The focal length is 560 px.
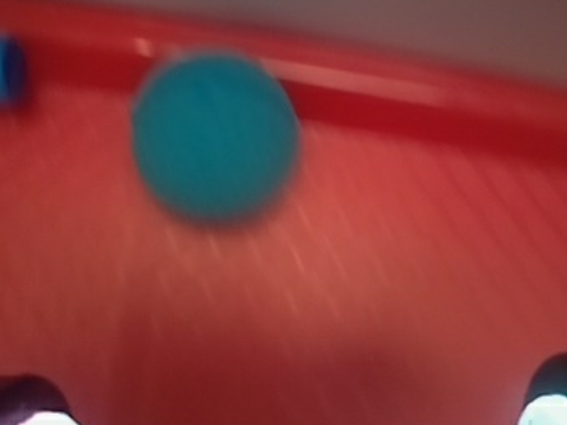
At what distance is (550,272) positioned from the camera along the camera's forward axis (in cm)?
17.9

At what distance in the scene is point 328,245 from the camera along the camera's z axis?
17.3 cm

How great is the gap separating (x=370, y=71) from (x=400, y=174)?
3.4 centimetres

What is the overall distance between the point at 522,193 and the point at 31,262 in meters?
0.155

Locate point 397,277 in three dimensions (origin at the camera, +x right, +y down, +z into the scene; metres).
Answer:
(0.035, 0.020, 0.174)

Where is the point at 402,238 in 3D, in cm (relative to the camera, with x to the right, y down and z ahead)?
(3.7, 0.8, 17.5)

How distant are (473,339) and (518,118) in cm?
7.1

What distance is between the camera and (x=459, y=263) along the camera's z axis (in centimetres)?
17.6

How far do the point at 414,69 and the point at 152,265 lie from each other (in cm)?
9.9

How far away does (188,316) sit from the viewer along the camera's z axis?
0.166 meters

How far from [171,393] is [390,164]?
97 mm

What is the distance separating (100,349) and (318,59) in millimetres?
107

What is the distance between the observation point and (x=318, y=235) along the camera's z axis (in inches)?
6.79

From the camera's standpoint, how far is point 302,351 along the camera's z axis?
6.62 inches

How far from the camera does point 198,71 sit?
151mm

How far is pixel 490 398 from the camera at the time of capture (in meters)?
0.172

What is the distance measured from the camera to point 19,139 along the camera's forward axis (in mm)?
166

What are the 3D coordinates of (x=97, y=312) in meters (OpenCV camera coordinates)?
(-0.055, 0.030, 0.163)
